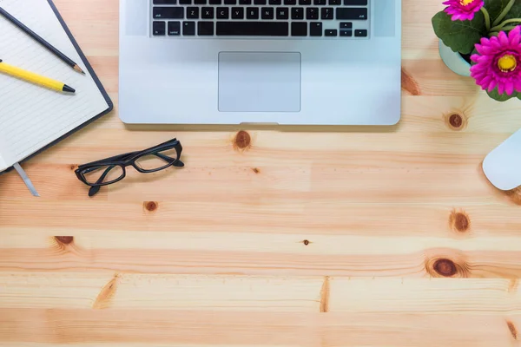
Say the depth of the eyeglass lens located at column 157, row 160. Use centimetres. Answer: Estimated at 88.1 centimetres.
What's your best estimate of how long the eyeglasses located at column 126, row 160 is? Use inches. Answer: Around 5.5 inches, longest side.
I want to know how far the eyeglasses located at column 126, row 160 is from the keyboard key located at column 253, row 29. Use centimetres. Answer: They're about 23.5 centimetres apart.
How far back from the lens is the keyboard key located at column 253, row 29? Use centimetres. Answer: 85.0 centimetres.
